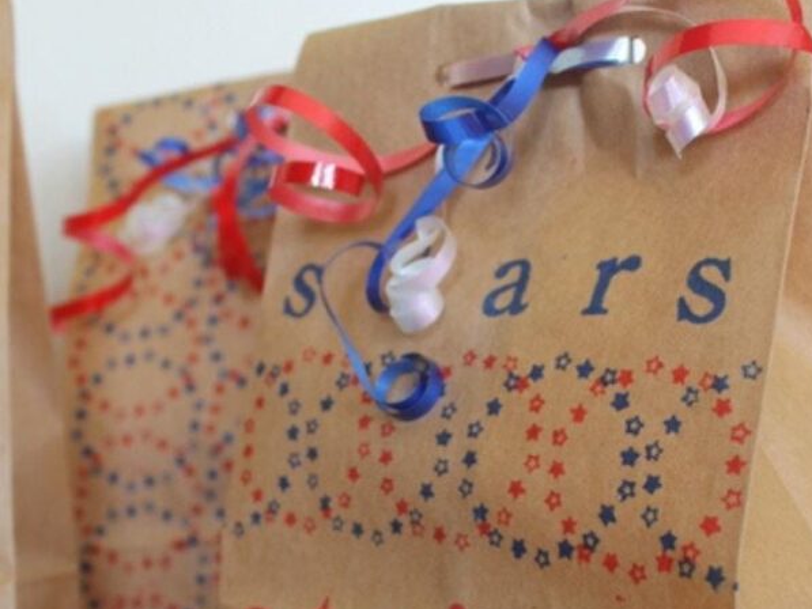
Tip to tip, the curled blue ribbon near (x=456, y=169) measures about 102 millimeters.
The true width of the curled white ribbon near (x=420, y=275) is 14 millimeters.
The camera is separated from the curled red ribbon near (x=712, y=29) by 428 millimeters.
